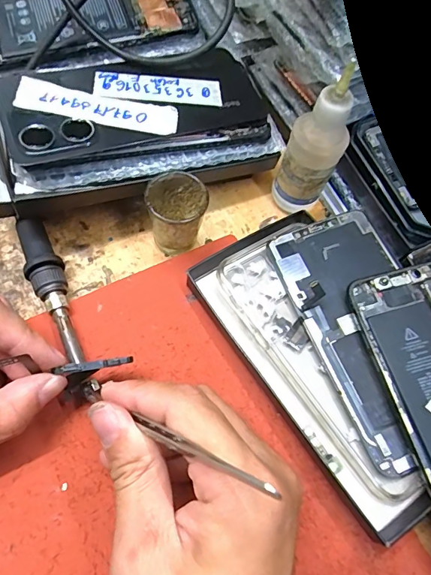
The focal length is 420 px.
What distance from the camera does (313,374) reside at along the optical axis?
0.803ft

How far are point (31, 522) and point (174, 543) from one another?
0.323 feet

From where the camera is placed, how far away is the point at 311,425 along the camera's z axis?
23.2cm

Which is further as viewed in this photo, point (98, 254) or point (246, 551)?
point (98, 254)

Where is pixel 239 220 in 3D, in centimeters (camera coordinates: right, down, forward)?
(1.7, -4.8, 30.0)

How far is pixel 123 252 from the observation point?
0.281 metres

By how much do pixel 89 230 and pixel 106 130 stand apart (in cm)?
6.9

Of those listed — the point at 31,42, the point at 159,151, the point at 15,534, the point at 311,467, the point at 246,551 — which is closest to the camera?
the point at 246,551

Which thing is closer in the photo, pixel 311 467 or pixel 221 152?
pixel 311 467

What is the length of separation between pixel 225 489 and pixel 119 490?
0.046 meters

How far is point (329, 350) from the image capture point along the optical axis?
24.4 cm

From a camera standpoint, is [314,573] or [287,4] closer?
[314,573]

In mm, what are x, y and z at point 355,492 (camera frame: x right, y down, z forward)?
(73, 107, 219)

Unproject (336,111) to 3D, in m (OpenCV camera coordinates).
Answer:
(0.065, -0.095, 0.226)

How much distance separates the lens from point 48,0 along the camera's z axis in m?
0.317

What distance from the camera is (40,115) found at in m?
0.244

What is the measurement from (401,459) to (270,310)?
0.106 meters

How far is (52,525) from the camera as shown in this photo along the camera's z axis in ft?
0.689

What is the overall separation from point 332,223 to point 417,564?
200mm

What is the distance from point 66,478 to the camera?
219 mm

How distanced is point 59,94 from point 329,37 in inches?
6.41

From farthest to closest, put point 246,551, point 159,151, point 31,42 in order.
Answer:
1. point 31,42
2. point 159,151
3. point 246,551

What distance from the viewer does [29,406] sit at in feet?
0.648
